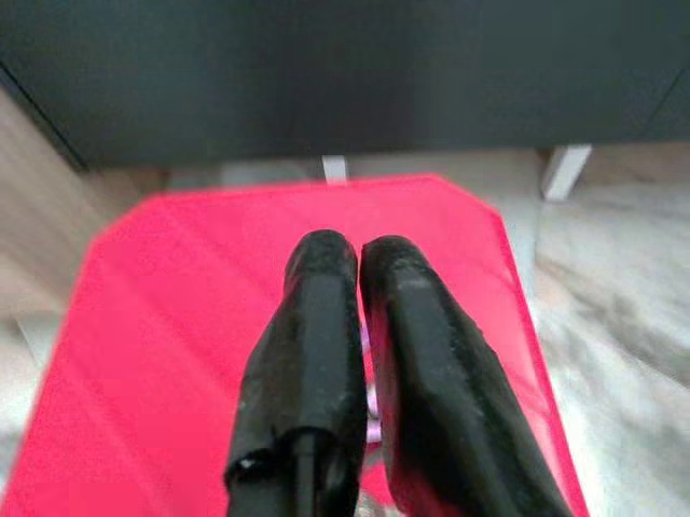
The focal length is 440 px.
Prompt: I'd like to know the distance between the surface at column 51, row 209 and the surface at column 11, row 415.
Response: ~358 mm

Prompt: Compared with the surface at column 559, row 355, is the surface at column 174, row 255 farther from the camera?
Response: no

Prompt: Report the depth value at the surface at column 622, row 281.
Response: ~706 mm

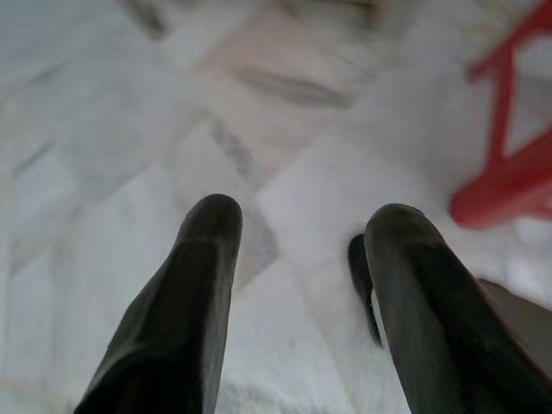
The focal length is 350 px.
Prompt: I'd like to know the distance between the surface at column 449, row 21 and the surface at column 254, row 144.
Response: ~568 mm

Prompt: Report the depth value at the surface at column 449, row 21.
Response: ~838 mm

